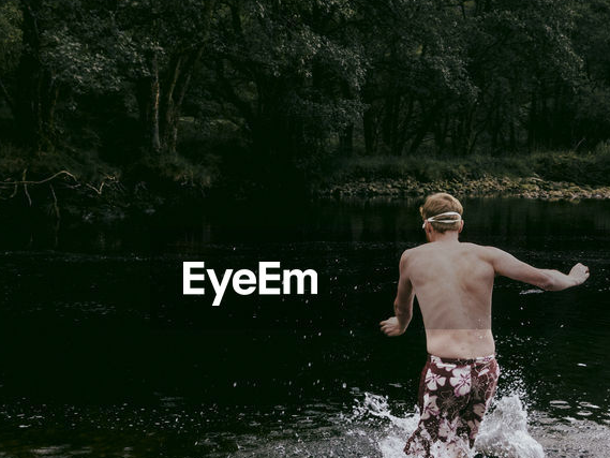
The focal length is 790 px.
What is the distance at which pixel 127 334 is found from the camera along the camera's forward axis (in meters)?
14.8

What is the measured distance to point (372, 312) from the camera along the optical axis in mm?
16737

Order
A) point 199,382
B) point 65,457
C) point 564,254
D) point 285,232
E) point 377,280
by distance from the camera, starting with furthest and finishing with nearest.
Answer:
point 285,232, point 564,254, point 377,280, point 199,382, point 65,457

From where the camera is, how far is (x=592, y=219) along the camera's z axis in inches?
1511

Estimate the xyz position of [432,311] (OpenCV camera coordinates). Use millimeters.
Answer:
(1223, 791, 7487)

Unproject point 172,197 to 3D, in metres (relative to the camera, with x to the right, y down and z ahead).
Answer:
(-6.62, -1.51, 40.60)

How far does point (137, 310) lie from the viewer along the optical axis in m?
16.9

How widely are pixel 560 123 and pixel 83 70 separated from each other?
57.2m

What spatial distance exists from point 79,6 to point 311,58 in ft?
46.8

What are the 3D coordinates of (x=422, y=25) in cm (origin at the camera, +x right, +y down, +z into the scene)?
(752, -1282, 5071)

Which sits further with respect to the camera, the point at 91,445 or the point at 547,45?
the point at 547,45

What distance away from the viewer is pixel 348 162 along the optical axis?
54.1 m

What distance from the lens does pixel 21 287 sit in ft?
62.4

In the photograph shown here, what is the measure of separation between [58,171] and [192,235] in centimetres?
786

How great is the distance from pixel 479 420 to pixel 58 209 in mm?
29437

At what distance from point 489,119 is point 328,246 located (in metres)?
50.1

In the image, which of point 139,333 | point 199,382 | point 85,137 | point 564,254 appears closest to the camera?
point 199,382

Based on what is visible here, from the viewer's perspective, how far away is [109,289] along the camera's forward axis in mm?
19146

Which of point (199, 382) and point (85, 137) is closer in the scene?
point (199, 382)

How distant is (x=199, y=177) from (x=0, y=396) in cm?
3150

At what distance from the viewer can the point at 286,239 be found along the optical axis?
94.9ft

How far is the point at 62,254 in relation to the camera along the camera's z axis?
2463cm

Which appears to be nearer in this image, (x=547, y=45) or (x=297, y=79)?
(x=297, y=79)
